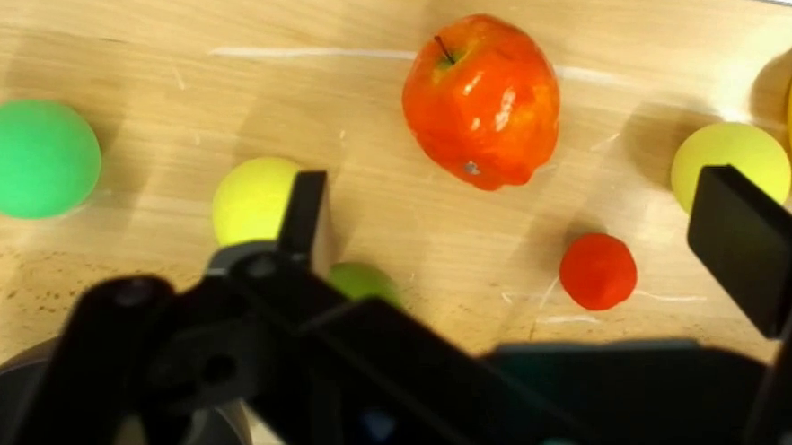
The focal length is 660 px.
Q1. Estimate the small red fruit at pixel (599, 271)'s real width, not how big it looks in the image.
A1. That'd be about 4.4 cm.

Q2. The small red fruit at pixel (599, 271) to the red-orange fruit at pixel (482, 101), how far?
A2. Estimated: 14.0 cm.

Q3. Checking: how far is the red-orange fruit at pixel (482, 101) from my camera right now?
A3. The red-orange fruit at pixel (482, 101) sits about 29.7 cm away.

